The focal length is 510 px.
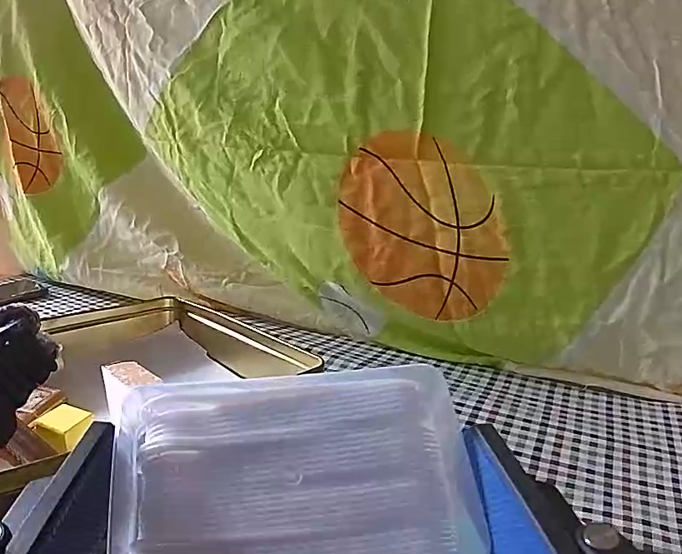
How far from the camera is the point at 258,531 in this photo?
95mm

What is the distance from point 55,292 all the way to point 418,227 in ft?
1.52

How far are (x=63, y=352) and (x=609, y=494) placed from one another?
422 millimetres

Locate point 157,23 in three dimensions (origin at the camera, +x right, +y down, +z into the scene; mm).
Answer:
(-188, -272, 472)

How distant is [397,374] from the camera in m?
0.12

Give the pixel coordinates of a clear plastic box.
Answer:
(293,494)

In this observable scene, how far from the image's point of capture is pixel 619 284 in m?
0.39

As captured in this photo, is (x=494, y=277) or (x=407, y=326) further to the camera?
(x=407, y=326)

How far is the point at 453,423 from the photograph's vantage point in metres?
0.11

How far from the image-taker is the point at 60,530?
70 mm

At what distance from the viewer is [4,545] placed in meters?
0.06

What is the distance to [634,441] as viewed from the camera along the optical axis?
0.34 meters

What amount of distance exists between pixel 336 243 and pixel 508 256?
15.3 cm

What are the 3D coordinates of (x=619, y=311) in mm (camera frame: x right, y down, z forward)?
(239, 28, 391)

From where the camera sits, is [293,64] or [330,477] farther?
[293,64]

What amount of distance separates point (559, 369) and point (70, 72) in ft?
2.10

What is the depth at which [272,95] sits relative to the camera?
453 millimetres
